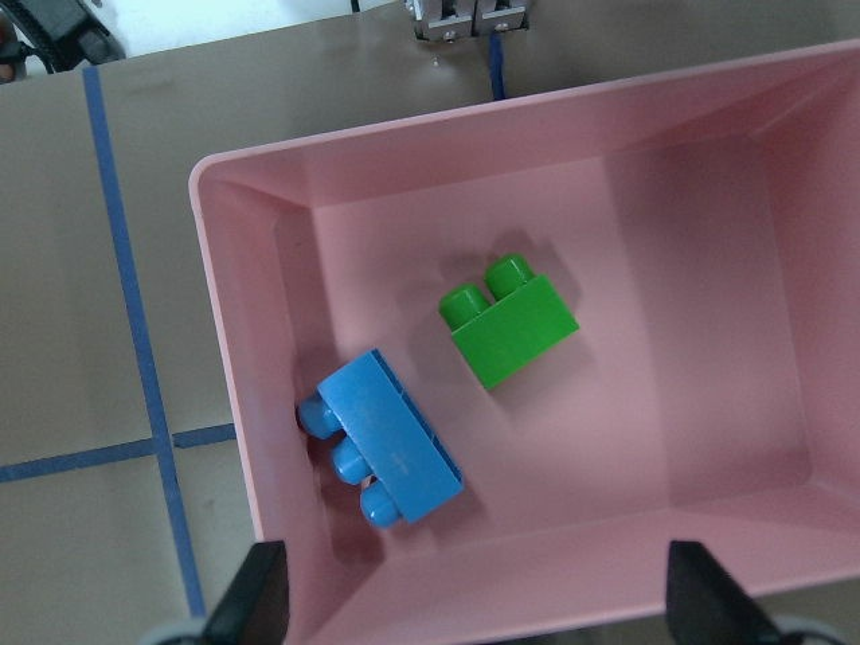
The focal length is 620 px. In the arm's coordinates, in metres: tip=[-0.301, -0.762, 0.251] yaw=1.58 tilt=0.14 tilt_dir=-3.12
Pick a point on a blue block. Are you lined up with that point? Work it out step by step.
Blue block: at (390, 444)
Where the gripper would land: (457, 424)
Offset right in the image ≈ -0.040 m
Offset up in the image ≈ -0.006 m
Image right, in the arm's axes = (cos(yaw), sin(yaw)) = (cos(1.58), sin(1.58)) = (-0.009, 1.000)
Image up, in the arm's axes = (-sin(yaw), cos(yaw)) = (-1.000, -0.009)
Move = offset right * image right + offset up * image up = -0.040 * (-0.009, 1.000) + (-0.006) * (-1.000, -0.009) = (0.006, -0.040) m
New position = tip + move = (-0.301, -0.762) + (0.006, -0.040) = (-0.295, -0.802) m
Distance to move = sqrt(0.006^2 + (-0.040)^2) = 0.040 m
Lined up (within 0.02 m)? 0.040 >= 0.02, so no
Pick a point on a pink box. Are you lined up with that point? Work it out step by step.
Pink box: at (685, 202)
Where the gripper would land: (457, 424)
Offset right in the image ≈ 0.145 m
Offset up in the image ≈ 0.139 m
Image right, in the arm's axes = (cos(yaw), sin(yaw)) = (cos(1.58), sin(1.58)) = (-0.009, 1.000)
Image up, in the arm's axes = (-sin(yaw), cos(yaw)) = (-1.000, -0.009)
Move = offset right * image right + offset up * image up = 0.145 * (-0.009, 1.000) + 0.139 * (-1.000, -0.009) = (-0.140, 0.144) m
New position = tip + move = (-0.301, -0.762) + (-0.140, 0.144) = (-0.441, -0.618) m
Distance to move = sqrt((-0.140)^2 + 0.144^2) = 0.201 m
Lined up (within 0.02 m)? 0.201 >= 0.02, so no
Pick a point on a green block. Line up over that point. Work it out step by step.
Green block: at (500, 336)
Where the gripper would land: (457, 424)
Offset right in the image ≈ 0.025 m
Offset up in the image ≈ 0.056 m
Image right, in the arm's axes = (cos(yaw), sin(yaw)) = (cos(1.58), sin(1.58)) = (-0.009, 1.000)
Image up, in the arm's axes = (-sin(yaw), cos(yaw)) = (-1.000, -0.009)
Move = offset right * image right + offset up * image up = 0.025 * (-0.009, 1.000) + 0.056 * (-1.000, -0.009) = (-0.056, 0.024) m
New position = tip + move = (-0.301, -0.762) + (-0.056, 0.024) = (-0.357, -0.738) m
Distance to move = sqrt((-0.056)^2 + 0.024^2) = 0.061 m
Lined up to begin with (within 0.02 m)? 0.061 >= 0.02, so no
